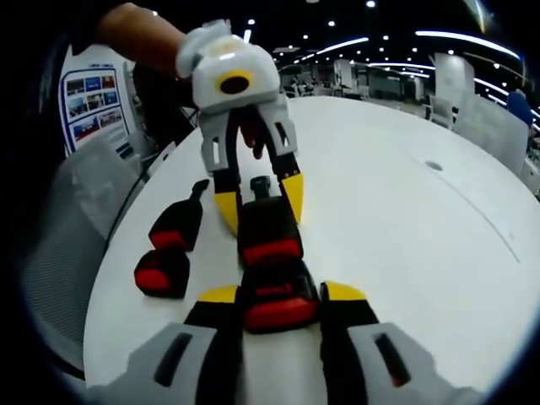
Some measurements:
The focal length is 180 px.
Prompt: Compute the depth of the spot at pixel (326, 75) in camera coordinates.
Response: Somewhere near 463 cm.

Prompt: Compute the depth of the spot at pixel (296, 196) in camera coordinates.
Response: Somewhere near 17 cm.

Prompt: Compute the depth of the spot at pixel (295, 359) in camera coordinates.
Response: Somewhere near 9 cm.

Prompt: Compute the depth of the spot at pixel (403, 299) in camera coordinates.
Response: Somewhere near 10 cm.

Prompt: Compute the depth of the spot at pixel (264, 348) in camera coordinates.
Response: Somewhere near 9 cm.

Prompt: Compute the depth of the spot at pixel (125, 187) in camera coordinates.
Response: Somewhere near 30 cm.

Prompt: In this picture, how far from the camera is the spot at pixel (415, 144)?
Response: I'd estimate 33 cm.

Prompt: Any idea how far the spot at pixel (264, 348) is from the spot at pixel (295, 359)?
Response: Somewhere around 2 cm.

